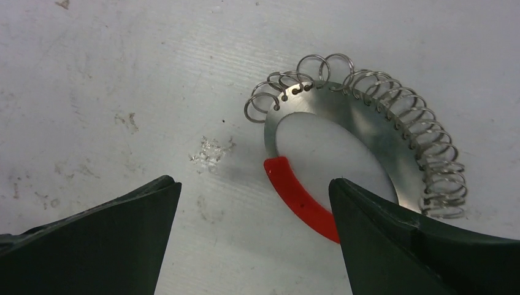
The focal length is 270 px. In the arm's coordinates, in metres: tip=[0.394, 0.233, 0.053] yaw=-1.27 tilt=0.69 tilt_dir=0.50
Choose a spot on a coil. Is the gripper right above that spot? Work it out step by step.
Coil: at (398, 101)
Going straight down, the gripper lands at: (263, 161)
Offset right in the image ≈ 0.088 m
Offset up in the image ≈ 0.043 m
Image right, in the arm's axes = (cos(yaw), sin(yaw)) = (cos(-1.27), sin(-1.27)) = (0.296, -0.955)
Image up, in the arm's axes = (-sin(yaw), cos(yaw)) = (0.955, 0.296)
Move = offset right · image right + offset up · image up = 0.088 · (0.296, -0.955) + 0.043 · (0.955, 0.296) = (0.067, -0.071) m
Target = tip + move = (0.394, 0.233) + (0.067, -0.071) = (0.461, 0.162) m
Length of the move = √(0.067² + (-0.071)²) = 0.098 m
Lined up (within 0.02 m)? 0.098 ≥ 0.02, so no
